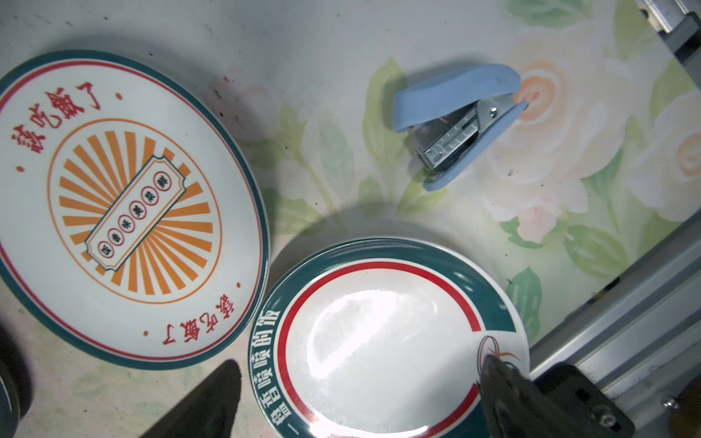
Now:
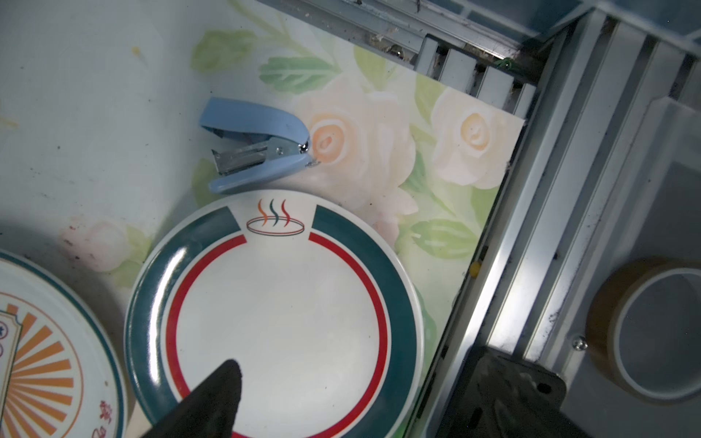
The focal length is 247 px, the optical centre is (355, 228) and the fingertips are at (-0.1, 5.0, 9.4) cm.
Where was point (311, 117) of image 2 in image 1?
[530, 61]
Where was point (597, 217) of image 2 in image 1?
out of view
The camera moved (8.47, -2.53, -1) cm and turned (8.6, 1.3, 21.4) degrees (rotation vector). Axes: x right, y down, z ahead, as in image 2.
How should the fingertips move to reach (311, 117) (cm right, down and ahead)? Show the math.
Match in image 1: (530, 61)
Lens distortion: small
Corrected for the turn = (530, 61) rotated by (-8.6, -1.3, -21.4) degrees = (447, 67)
Disparity in x = 447 - 311 = 136 px
Pixels from centre = 447 - 355 = 92 px
Depth = (focal length * move right - pixels from centre * move ahead) / disparity = (247 * 8.47 - 92 * (-1)) / 136 = (2092.09 - (-92)) / 136 = 2184.09 / 136 = 16.1 cm
Right of the camera ~ -2.9 cm
Down from the camera ~ -6.8 cm
From the fingertips = (right, down, depth) - fingertips = (-2.9, -6.8, 16.1) - (-0.1, 5.0, 9.4) = (-2.8, -11.8, 6.7) cm
Would closing now pinch that exact spot? no
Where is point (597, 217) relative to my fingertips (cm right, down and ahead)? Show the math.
Match in image 1: out of view, so can't triangulate
Depth ~ 16.6 cm
Right of the camera = (x - centre x) * depth / focal length = (597 - 355) * 16.6 / 247 = 16.3 cm
Down from the camera = (y - centre y) * depth / focal length = (217 - 228) * 16.6 / 247 = -0.7 cm
From the fingertips = (right, down, depth) - fingertips = (16.3, -0.7, 16.6) - (-0.1, 5.0, 9.4) = (16.4, -5.7, 7.2) cm
Would closing now pinch that exact spot? no
